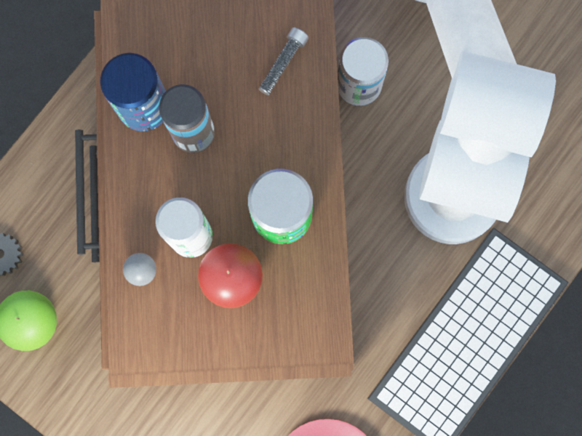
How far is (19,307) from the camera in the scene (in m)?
1.423

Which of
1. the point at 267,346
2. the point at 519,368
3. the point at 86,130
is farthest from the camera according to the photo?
the point at 519,368

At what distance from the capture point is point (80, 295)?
1.500m

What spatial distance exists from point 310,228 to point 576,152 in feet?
1.508

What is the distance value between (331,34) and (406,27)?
24.9 cm

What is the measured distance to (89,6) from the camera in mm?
2411

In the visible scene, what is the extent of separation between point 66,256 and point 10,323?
136 mm

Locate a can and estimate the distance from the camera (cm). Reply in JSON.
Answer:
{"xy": [187, 118], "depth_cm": 118.8}

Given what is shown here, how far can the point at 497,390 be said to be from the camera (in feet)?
7.456

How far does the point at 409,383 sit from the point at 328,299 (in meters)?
0.245

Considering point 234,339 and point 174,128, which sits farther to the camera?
point 234,339

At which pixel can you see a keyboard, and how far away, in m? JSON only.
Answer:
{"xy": [468, 338], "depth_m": 1.468}

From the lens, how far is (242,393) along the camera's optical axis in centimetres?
147.7

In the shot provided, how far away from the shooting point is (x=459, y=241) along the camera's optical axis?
1.475 metres

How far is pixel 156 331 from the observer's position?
1.286m

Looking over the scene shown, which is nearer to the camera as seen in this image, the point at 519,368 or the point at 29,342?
the point at 29,342

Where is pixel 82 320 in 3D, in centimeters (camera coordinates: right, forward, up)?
(-29.5, 149.4, -14.6)

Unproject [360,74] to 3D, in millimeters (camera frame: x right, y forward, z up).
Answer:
(93, 1418, 193)

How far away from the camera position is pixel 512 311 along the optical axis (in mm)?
1474
